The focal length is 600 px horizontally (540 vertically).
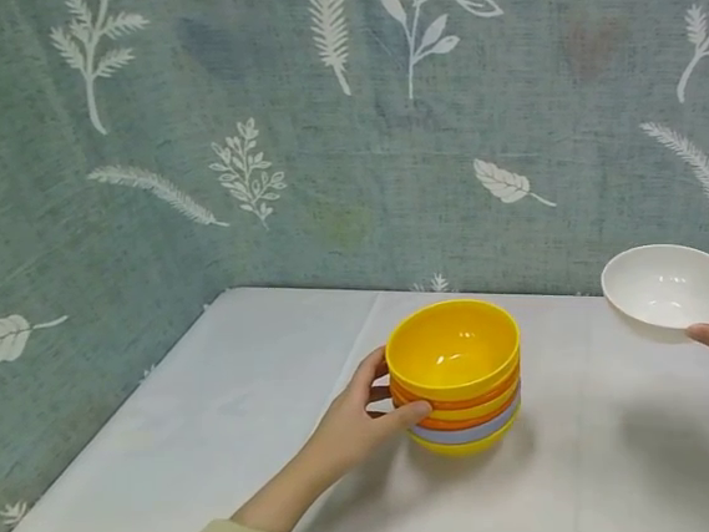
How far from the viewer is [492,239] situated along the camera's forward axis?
74.0 centimetres

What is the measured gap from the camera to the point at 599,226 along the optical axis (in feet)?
2.22

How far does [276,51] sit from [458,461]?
19.91 inches

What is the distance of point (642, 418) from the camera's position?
1.783 ft

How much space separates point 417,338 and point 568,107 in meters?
0.32

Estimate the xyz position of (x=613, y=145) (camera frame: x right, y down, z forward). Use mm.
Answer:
(278, -149, 617)

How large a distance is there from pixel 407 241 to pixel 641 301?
37.7cm

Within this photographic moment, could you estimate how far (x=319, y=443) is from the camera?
1.591ft

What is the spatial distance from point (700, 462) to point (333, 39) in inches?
23.50

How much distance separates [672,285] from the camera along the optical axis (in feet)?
1.51

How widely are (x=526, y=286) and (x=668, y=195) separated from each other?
0.729 ft

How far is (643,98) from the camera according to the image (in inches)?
22.94

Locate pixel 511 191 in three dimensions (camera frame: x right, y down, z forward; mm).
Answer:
(181, -98, 698)

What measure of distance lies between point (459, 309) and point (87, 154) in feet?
1.27

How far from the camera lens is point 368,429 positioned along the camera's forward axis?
48.4 centimetres

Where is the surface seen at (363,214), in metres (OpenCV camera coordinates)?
(0.013, -0.070, 0.774)

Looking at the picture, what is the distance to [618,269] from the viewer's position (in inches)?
18.20

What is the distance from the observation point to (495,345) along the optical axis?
51.9 centimetres
